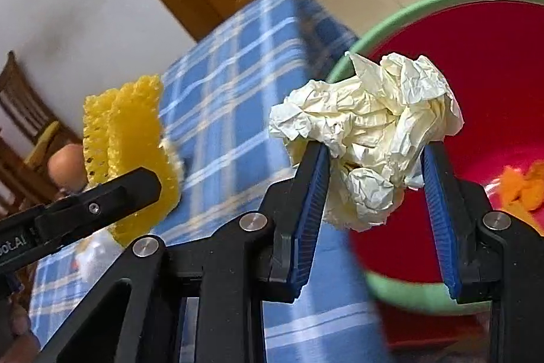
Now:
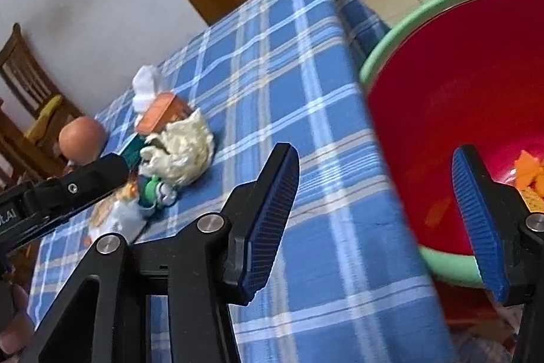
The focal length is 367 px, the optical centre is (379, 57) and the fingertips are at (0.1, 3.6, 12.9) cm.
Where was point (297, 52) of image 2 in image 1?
[261, 76]
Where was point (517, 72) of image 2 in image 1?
[489, 84]
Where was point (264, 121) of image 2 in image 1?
[229, 145]
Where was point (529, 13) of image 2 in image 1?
[494, 23]
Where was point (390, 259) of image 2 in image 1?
[335, 284]
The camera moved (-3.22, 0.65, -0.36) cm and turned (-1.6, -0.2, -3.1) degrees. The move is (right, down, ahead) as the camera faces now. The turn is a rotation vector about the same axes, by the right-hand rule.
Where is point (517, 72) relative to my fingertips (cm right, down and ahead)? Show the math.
In image 1: (489, 84)
Lens distortion: too large to triangulate
Depth ~ 35.1 cm
Right of the camera ~ 13.9 cm
Down from the camera ~ 1.4 cm
From the fingertips = (right, down, depth) - fingertips = (13.9, 1.4, 35.1) - (0.1, 3.6, 12.9) = (13.8, -2.2, 22.2) cm
Between the fingers? no
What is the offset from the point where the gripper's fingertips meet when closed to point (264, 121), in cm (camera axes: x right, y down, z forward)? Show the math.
In image 1: (229, 145)
Lens distortion: too large to triangulate
Depth ~ 28.1 cm
Right of the camera ~ -9.2 cm
Down from the camera ~ 5.1 cm
From the fingertips = (right, down, depth) - fingertips = (-9.2, 5.1, 28.1) - (0.1, 3.6, 12.9) = (-9.3, 1.5, 15.2) cm
Between the fingers? no
